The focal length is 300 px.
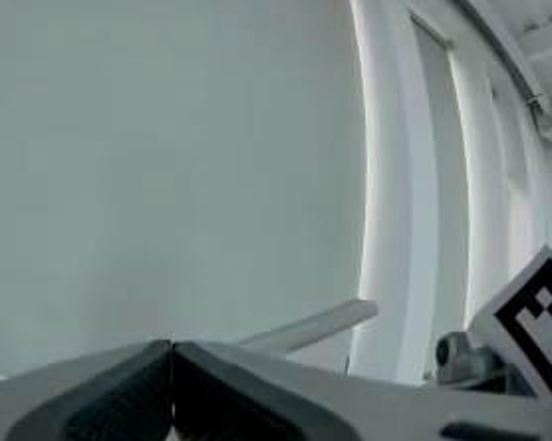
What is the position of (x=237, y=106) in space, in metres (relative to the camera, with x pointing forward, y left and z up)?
(0.849, 0.102, 0.337)

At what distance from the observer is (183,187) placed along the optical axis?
73.2 centimetres

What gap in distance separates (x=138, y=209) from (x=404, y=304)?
0.903m

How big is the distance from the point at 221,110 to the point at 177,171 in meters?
0.234

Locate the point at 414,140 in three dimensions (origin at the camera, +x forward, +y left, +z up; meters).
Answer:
(1.126, -0.524, 0.288)

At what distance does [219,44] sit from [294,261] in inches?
27.68

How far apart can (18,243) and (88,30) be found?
589mm

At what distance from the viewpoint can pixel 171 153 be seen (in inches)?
28.24

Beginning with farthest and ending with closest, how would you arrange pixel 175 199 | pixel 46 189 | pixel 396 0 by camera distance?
pixel 396 0 > pixel 175 199 > pixel 46 189

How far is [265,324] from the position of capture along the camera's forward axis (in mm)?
851

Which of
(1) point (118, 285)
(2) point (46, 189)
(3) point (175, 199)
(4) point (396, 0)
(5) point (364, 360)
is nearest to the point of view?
(2) point (46, 189)

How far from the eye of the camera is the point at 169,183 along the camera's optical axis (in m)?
0.710

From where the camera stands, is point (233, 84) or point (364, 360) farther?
point (364, 360)

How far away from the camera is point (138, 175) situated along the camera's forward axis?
0.661 m

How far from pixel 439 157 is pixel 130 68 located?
1.462m

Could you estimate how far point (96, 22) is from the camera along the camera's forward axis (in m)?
0.607

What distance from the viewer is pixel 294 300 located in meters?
0.921

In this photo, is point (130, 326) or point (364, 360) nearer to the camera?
point (130, 326)

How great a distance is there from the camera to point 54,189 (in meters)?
0.539

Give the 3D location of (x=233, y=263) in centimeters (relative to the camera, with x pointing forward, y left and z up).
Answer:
(80.3, 11.1, -11.6)

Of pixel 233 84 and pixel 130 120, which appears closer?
pixel 130 120

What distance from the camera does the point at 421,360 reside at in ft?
3.436

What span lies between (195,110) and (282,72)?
37.5 centimetres
